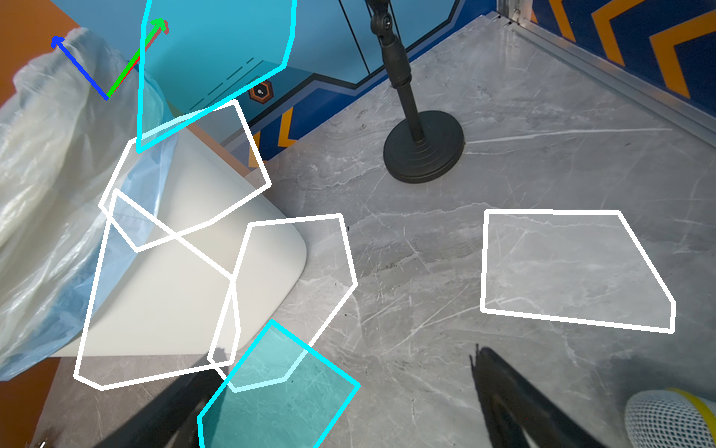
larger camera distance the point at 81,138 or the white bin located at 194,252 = the white bin located at 194,252
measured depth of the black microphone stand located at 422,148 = 348 mm
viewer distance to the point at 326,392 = 286 mm
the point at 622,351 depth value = 199 mm
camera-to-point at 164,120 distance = 203 mm
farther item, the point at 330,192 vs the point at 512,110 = the point at 330,192
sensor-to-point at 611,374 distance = 197 mm
